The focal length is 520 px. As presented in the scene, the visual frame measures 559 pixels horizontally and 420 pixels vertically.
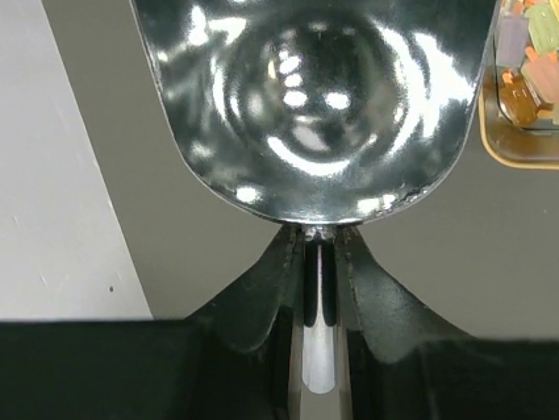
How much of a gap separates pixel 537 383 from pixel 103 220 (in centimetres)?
58.0

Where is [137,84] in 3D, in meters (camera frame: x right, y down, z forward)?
(-0.125, -0.111, 0.456)

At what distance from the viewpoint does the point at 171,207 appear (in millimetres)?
522

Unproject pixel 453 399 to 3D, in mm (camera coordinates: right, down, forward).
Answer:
(11, 12, 33)

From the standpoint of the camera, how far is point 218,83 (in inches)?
4.01

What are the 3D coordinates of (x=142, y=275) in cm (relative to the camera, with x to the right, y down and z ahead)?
(-15.8, 7.5, 61.8)

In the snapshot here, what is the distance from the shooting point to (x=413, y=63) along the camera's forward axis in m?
0.098

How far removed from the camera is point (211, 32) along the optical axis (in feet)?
0.316

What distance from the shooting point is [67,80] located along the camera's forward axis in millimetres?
505

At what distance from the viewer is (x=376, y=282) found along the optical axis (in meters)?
0.098

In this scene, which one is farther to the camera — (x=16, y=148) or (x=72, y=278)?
(x=72, y=278)

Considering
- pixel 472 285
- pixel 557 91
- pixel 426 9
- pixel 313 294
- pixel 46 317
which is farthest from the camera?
pixel 46 317

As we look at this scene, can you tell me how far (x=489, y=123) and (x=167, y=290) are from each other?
0.432 meters

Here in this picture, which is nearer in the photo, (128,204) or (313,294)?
(313,294)

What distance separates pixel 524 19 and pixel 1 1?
1.377 ft

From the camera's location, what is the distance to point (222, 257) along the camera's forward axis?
52.1 centimetres

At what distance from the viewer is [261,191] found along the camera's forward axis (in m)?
0.113

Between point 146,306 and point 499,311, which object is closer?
point 499,311

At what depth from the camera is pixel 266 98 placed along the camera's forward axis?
10.1 centimetres

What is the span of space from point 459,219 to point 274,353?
0.316 metres

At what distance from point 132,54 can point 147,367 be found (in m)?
0.447

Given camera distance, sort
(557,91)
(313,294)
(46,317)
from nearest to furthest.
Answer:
1. (313,294)
2. (557,91)
3. (46,317)

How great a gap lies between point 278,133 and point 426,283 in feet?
1.088
